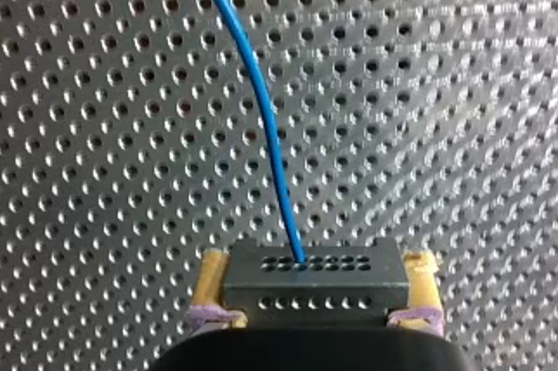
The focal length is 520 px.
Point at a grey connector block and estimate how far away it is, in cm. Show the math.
Location: (340, 290)
Endpoints: (226, 282), (408, 282)
Apparent span = 408 − 226 = 182 px
Physical span ≈ 3.4 cm
Depth = focal length × physical span / apparent span = 520 × 3.4 / 182 = 9.7 cm
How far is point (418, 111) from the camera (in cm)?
33.2
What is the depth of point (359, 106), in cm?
32.7
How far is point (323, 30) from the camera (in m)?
0.311
